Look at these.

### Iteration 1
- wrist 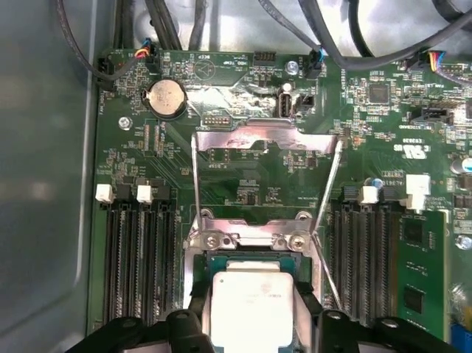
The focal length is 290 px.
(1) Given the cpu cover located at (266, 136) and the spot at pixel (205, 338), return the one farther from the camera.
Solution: the cpu cover located at (266, 136)
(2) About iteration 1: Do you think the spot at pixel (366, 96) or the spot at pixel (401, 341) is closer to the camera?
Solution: Looks like the spot at pixel (401, 341).

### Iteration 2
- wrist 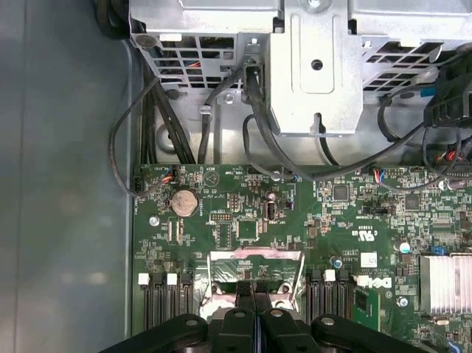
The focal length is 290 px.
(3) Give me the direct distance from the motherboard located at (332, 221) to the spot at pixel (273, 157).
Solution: It comes to 6.9 centimeters.

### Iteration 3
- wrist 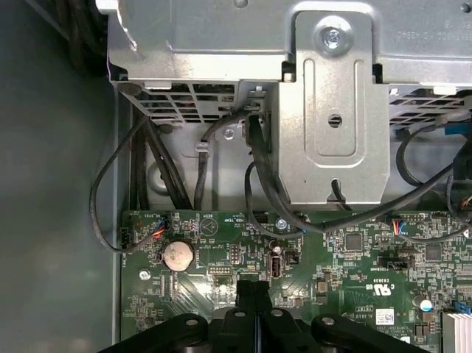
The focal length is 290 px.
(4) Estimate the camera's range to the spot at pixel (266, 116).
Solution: About 14.3 centimeters from the camera.
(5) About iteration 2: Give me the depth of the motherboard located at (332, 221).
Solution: Its depth is about 23.1 centimeters.
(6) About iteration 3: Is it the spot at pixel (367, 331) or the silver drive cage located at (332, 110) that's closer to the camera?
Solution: The spot at pixel (367, 331), by the look of it.
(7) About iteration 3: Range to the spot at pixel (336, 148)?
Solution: The camera is 12.4 centimeters from the spot at pixel (336, 148).
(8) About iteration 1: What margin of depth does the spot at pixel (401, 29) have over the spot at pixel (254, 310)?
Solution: Around 4.0 centimeters deeper.
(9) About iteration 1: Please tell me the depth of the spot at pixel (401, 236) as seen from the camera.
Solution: Roughly 15.5 centimeters.
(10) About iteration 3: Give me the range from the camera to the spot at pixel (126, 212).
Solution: The camera is 20.3 centimeters from the spot at pixel (126, 212).
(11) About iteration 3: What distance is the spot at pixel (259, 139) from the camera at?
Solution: Maybe 14.0 centimeters.
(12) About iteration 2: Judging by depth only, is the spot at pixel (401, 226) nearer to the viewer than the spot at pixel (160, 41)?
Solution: No
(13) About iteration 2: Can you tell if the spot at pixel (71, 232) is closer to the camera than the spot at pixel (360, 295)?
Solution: Yes
